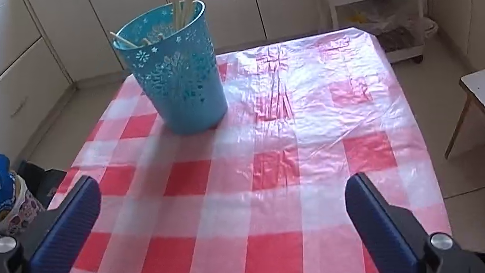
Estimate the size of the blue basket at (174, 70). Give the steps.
Physical size ≈ 19.2 cm
Opposite edges: (155, 8), (183, 134)
Size in pixels = √((183 − 155)² + (134 − 8)²) = 129 px
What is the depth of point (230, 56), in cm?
58.8
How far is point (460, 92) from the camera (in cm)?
83.3
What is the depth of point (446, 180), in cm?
64.4
